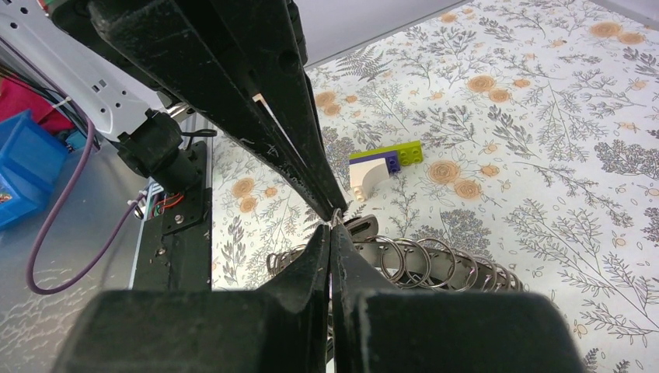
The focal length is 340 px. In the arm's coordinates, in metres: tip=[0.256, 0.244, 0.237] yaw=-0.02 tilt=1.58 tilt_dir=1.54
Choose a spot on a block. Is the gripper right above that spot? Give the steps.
Block: pixel (369, 171)
Where the gripper would land: (404, 361)
Offset right in the image ≈ -0.010 m
Offset up in the image ≈ 0.219 m
Image right, in the arm's axes = (cos(yaw), sin(yaw)) = (cos(-0.02), sin(-0.02)) = (1.000, -0.020)
Image up, in the arm's axes = (-sin(yaw), cos(yaw)) = (0.020, 1.000)
Move = offset right * image right + offset up * image up = -0.010 * (1.000, -0.020) + 0.219 * (0.020, 1.000) = (-0.006, 0.219) m
Goal = tip + move = (0.256, 0.244) + (-0.006, 0.219) = (0.250, 0.463) m
Length of the move = sqrt((-0.006)^2 + 0.219^2) = 0.219 m
Lined up (within 0.02 m)? 0.219 >= 0.02, so no
